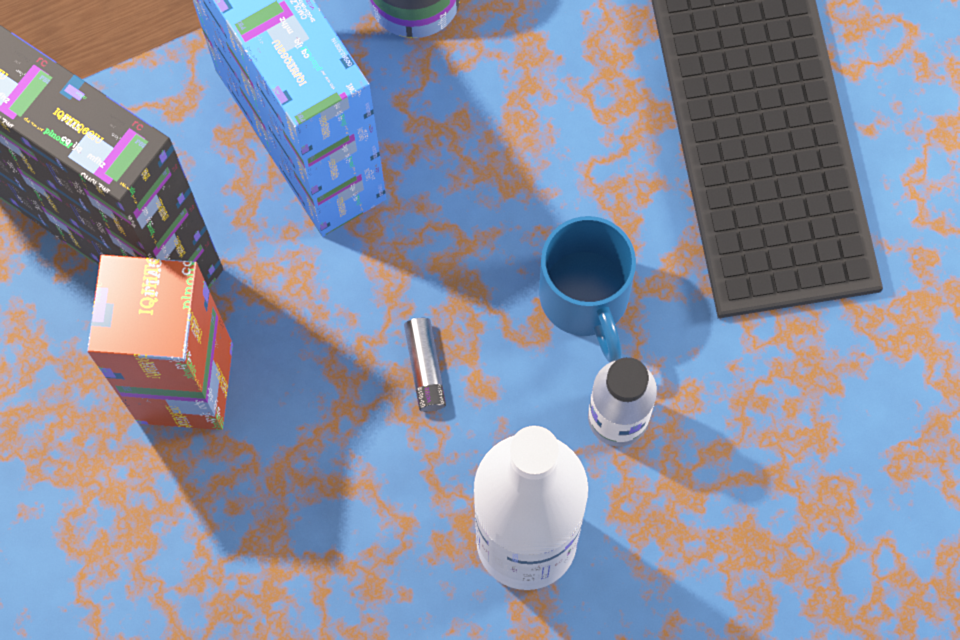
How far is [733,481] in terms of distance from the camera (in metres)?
1.539

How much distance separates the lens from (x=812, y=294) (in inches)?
61.70

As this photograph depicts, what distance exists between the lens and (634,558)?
1.523 meters

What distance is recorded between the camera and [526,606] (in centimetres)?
151.3

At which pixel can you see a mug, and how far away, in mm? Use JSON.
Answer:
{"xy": [588, 275], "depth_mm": 1583}

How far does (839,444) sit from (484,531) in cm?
32.3

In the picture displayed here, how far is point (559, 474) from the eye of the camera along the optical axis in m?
1.304

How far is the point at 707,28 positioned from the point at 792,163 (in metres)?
0.133

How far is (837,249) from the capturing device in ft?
5.165

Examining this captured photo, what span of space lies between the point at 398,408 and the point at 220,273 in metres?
0.178

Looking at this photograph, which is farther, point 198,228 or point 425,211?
point 425,211

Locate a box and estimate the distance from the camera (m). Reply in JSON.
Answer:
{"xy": [300, 101], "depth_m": 1.382}

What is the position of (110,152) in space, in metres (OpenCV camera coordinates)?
(-0.242, -0.110, 1.322)

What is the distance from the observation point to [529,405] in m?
1.557

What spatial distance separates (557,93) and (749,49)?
158 millimetres

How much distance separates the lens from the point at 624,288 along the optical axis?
1.501m

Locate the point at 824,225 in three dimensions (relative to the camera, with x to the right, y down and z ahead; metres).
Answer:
(0.269, -0.074, 1.580)

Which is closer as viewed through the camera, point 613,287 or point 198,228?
point 198,228
